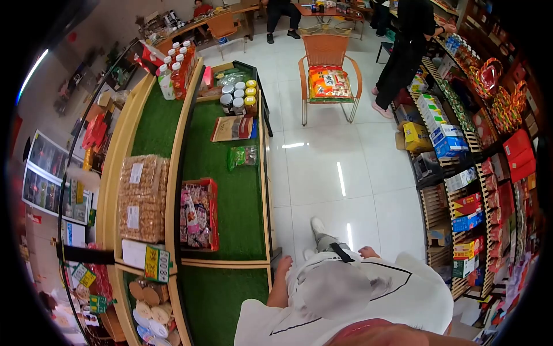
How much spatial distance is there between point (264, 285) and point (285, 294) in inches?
15.25

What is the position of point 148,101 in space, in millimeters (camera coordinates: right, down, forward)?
(-762, -414, 742)

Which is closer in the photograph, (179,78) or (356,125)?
(179,78)

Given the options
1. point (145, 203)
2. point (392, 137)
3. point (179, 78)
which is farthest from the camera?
point (392, 137)

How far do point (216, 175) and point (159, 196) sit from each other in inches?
20.60

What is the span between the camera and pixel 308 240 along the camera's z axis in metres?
1.43

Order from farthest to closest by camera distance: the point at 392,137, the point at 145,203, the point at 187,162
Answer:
the point at 392,137 → the point at 187,162 → the point at 145,203

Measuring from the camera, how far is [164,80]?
642 millimetres

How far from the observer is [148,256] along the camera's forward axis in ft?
1.31

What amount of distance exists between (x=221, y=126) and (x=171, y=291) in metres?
1.00

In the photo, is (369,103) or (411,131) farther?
(369,103)

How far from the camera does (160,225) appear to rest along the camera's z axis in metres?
0.51

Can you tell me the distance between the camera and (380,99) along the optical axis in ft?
5.30

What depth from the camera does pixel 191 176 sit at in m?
1.11

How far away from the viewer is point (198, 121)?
1187 millimetres

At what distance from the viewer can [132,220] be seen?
0.45 metres

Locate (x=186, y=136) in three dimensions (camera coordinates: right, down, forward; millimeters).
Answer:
(-440, -175, 727)

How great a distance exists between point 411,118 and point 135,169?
225.4 cm

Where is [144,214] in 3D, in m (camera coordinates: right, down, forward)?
(-0.474, 0.143, 0.469)

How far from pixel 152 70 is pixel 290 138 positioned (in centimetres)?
143.5

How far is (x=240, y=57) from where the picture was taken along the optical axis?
7.965ft

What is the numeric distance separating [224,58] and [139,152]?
105.94 inches

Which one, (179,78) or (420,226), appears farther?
(420,226)
